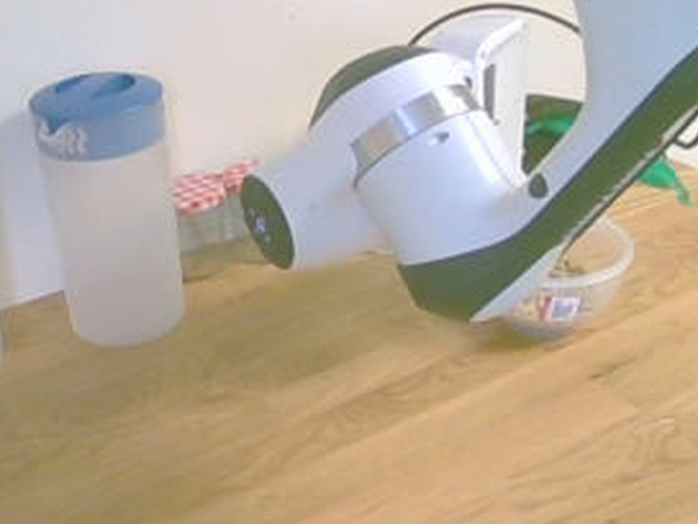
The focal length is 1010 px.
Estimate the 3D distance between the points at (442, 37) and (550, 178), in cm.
24.2
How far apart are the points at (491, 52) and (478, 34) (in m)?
0.016
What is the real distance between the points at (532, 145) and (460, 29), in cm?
13.5
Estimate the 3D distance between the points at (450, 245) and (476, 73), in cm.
18.9
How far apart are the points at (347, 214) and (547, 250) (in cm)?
14.6
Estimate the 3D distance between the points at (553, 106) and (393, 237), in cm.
28.3
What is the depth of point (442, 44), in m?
0.756
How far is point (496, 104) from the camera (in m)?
0.779
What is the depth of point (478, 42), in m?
0.740
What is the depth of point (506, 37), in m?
0.756
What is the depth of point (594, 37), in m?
0.494
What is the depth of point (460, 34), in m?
0.754
